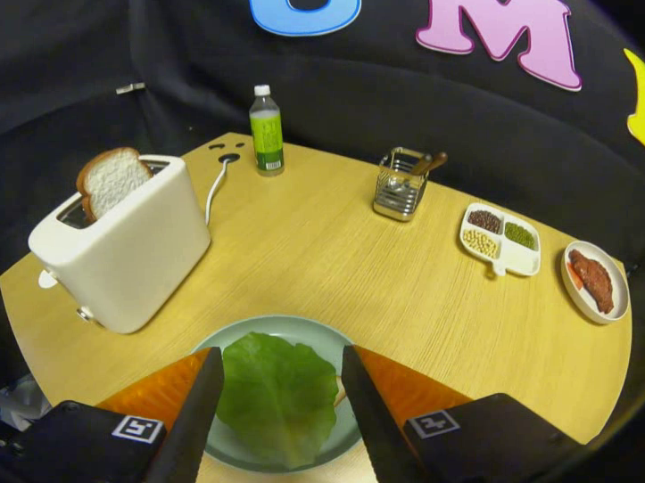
- camera-to-bread slice at (112, 180) distance: 23.8 centimeters.
- measured distance the plate at (241, 449) to the toaster at (125, 253): 24.8 centimeters.
- pixel (195, 127) range from camera: 84.0 centimeters.
- pixel (374, 217)–pixel (420, 189) distance: 9.6 centimeters.
- distance camera to the plate at (241, 449): 19.1 centimeters.
- viewer distance to pixel (420, 189): 45.5 centimeters.
